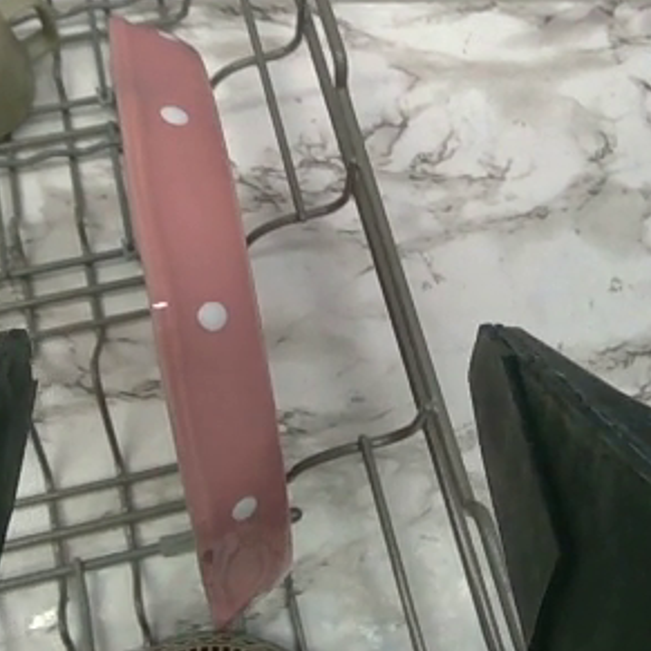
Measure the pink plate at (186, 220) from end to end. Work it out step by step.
Actual size ≈ 16.0 cm
Edges: (149, 27), (259, 594)
Size in the image = √((259 - 149)² + (594 - 27)²) = 578 px
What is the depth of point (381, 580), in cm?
35.5
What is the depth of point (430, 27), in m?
0.47
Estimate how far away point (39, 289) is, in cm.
40.2
